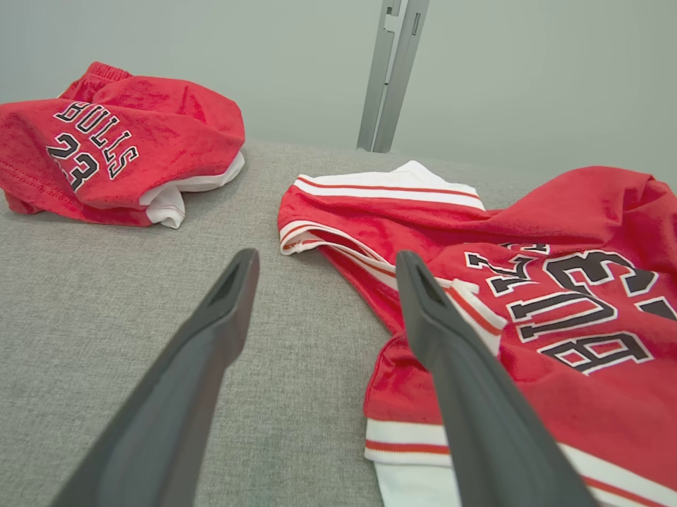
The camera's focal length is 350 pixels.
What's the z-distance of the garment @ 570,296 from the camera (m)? 0.218 metres
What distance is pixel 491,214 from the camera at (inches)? 10.8 inches
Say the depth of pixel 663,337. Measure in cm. 21.3 centimetres
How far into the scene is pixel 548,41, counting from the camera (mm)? 629 millimetres
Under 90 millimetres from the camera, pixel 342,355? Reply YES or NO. NO
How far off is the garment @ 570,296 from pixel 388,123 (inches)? 23.0 inches
